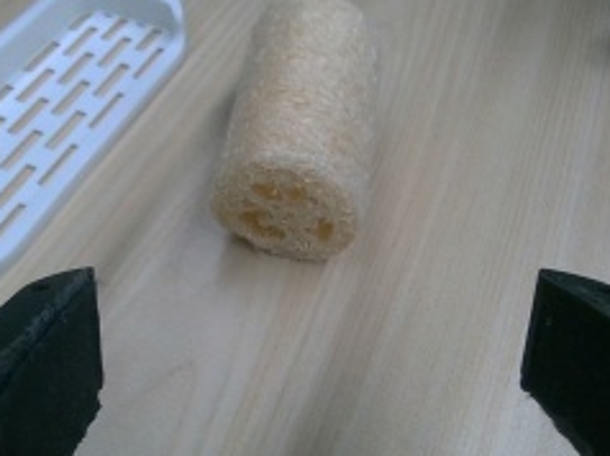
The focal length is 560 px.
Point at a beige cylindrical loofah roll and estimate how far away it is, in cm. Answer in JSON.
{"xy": [293, 180], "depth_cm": 15.3}
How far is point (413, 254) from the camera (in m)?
0.190
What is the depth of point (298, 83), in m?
0.164
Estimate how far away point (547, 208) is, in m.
0.201
